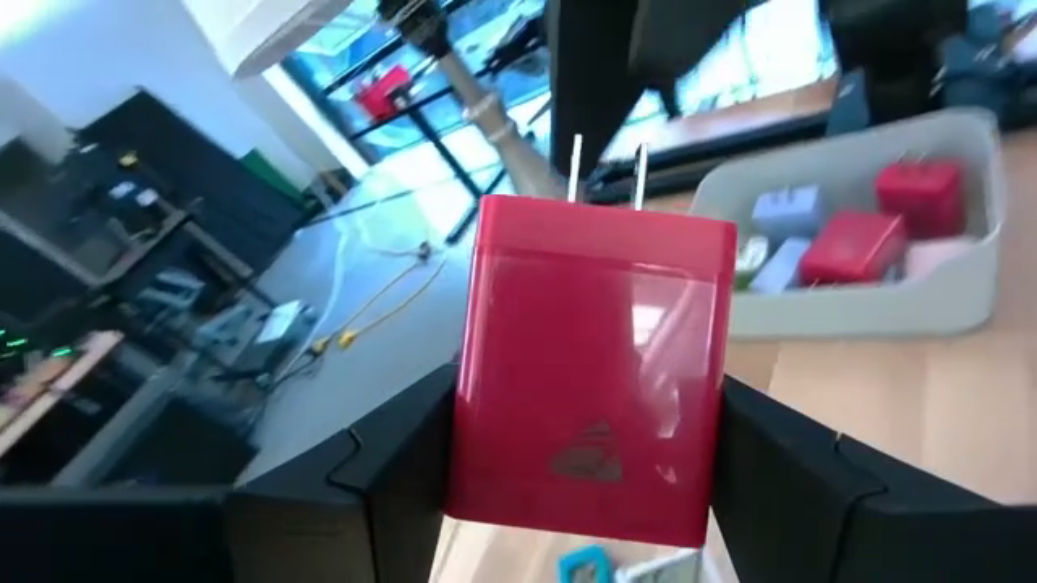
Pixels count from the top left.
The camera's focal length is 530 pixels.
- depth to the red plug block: 8.8 centimetres.
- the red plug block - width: 4.4 centimetres.
